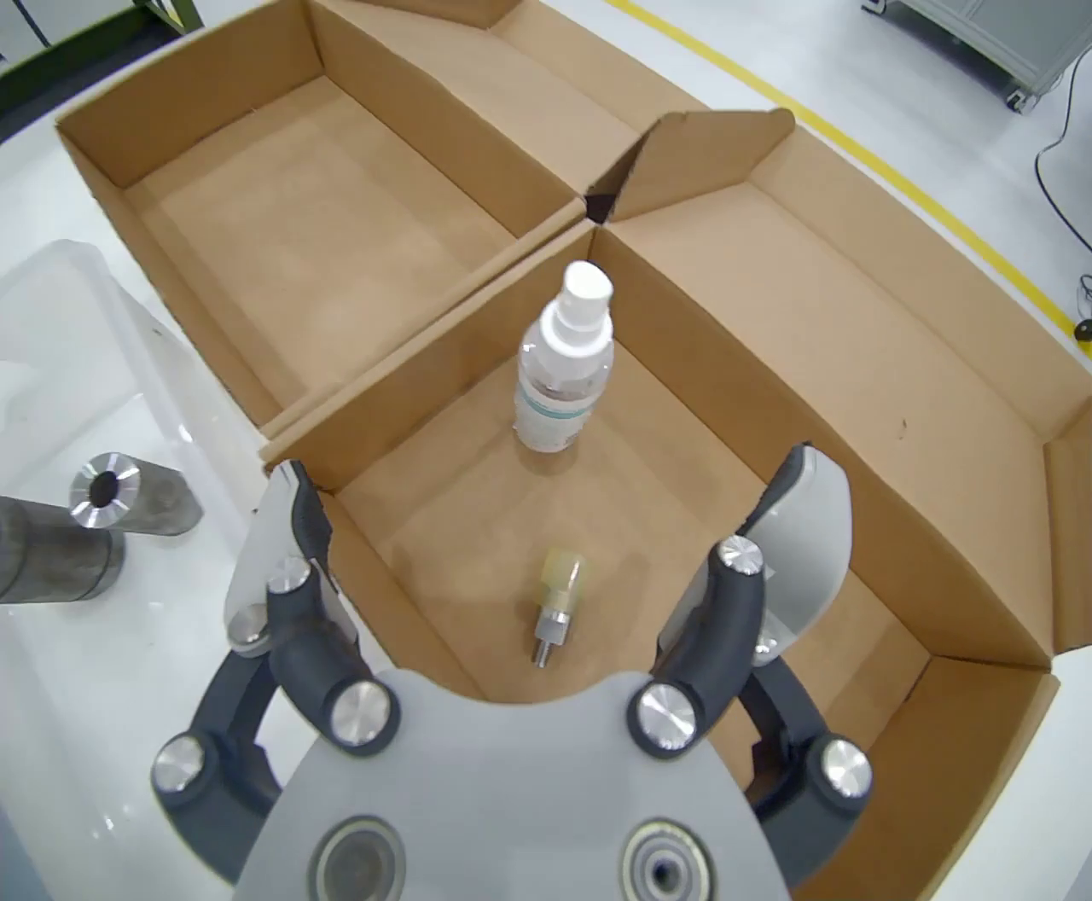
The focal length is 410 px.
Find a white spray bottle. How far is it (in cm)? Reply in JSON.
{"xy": [566, 370], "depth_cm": 15.6}
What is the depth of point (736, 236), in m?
0.268
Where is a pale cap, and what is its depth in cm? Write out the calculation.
Position in the image: (559, 601)
Opposite edges: (552, 608), (569, 551)
Apparent size = √((569 - 552)² + (608 - 551)²) = 59 px
Physical size ≈ 3.1 cm
Depth = focal length · physical size / apparent size = 410 · 3.1 / 59 = 21.5 cm
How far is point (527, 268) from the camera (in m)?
0.216
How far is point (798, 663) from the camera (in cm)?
22.0
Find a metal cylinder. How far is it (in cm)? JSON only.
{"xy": [112, 493], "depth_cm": 19.5}
